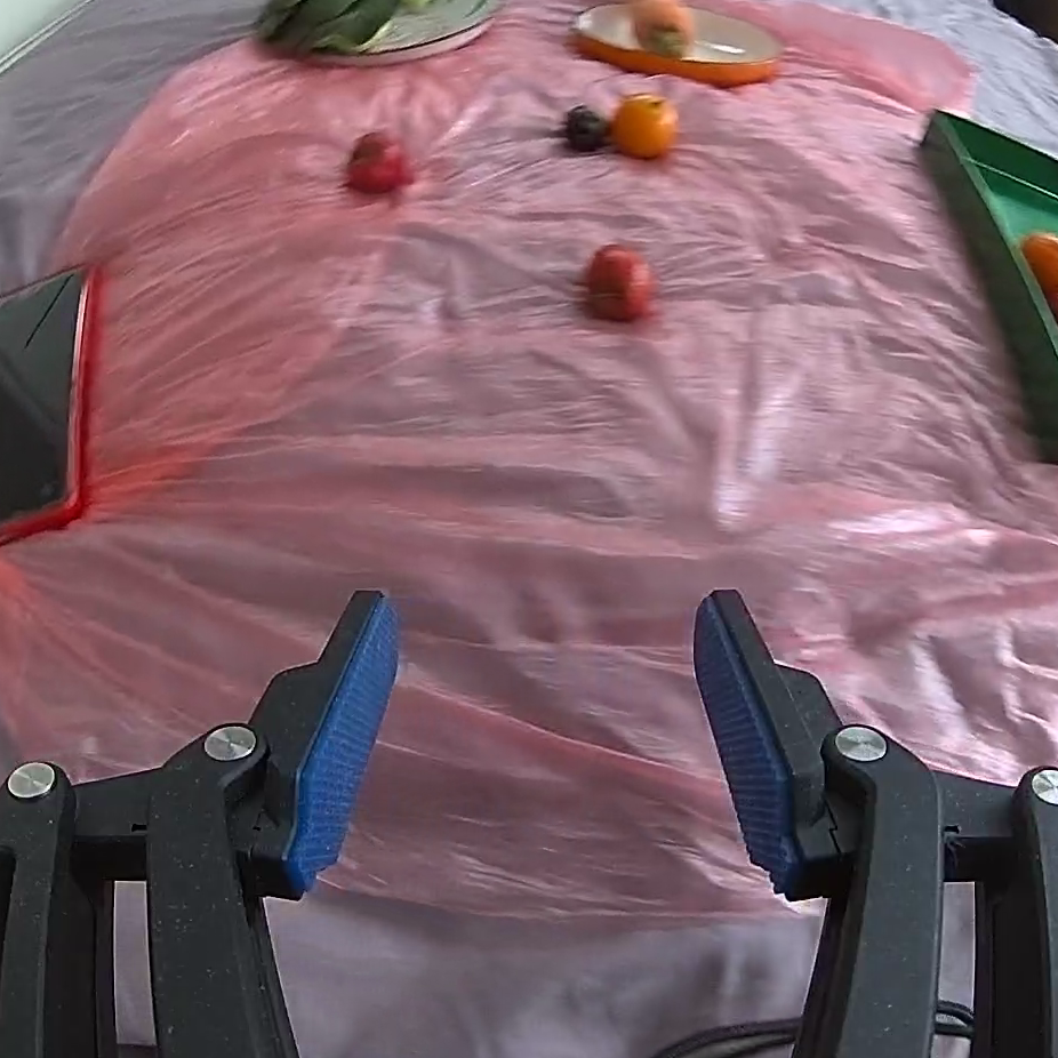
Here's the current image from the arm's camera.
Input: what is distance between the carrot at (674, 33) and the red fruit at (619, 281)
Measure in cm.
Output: I'd say 28.9 centimetres.
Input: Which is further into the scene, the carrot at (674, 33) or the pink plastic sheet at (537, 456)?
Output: The farther one is the carrot.
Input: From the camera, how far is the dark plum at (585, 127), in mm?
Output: Approximately 379 millimetres.
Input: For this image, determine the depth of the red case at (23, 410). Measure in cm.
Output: 25.1 centimetres, roughly.
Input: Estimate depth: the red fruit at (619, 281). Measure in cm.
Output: Maybe 29.1 centimetres.
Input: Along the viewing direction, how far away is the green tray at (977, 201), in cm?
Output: That's 34.7 centimetres.
